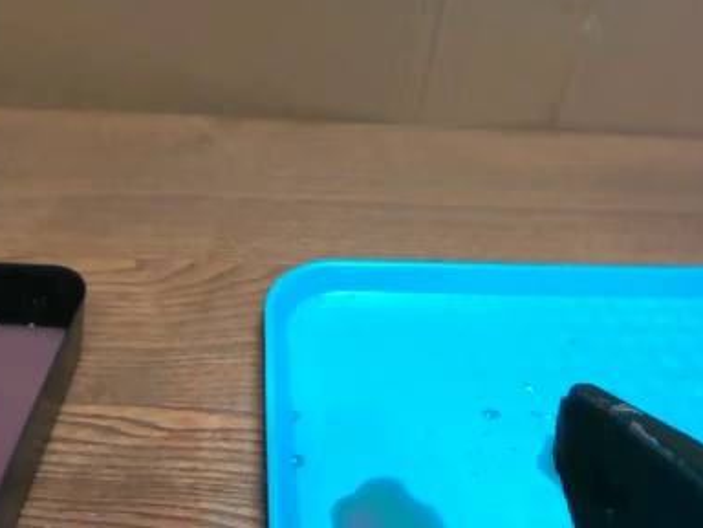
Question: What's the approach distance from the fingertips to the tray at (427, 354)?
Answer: Around 190 millimetres forward.

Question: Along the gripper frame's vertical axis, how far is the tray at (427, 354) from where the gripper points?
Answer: It's 152 millimetres down.

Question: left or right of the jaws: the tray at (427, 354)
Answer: Right, I think.

